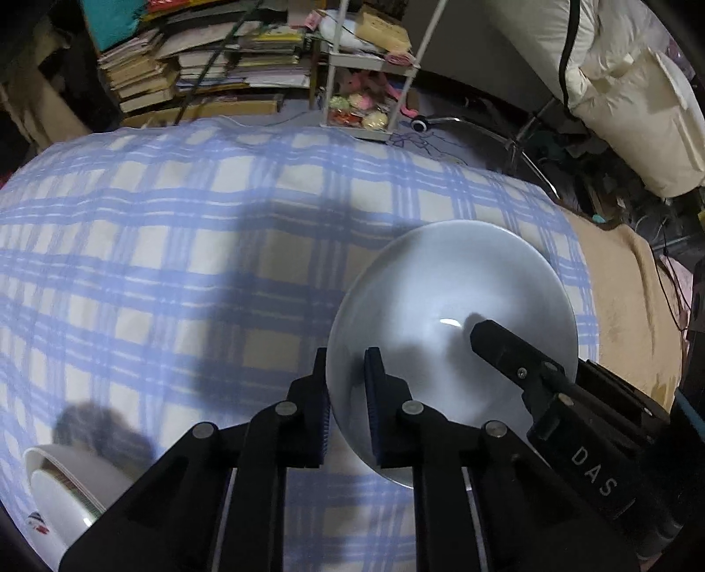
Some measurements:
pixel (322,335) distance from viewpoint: 148 millimetres
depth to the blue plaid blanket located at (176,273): 143 millimetres
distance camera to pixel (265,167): 168 millimetres
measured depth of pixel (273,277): 150 millimetres
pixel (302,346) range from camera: 143 millimetres
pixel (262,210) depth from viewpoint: 159 millimetres
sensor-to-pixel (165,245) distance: 145 millimetres
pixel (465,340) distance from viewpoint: 137 millimetres
